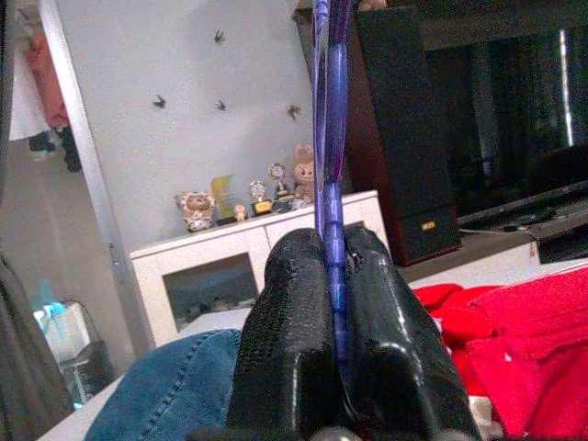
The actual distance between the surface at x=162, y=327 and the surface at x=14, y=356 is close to 46.7 centimeters.
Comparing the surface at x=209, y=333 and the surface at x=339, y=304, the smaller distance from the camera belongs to the surface at x=339, y=304.
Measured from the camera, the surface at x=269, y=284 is 7.3 centimeters away.
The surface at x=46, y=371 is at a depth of 108.3 centimeters.
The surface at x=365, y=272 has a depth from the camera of 7.2 centimeters.
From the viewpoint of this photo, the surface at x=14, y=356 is 104.2 centimeters away.
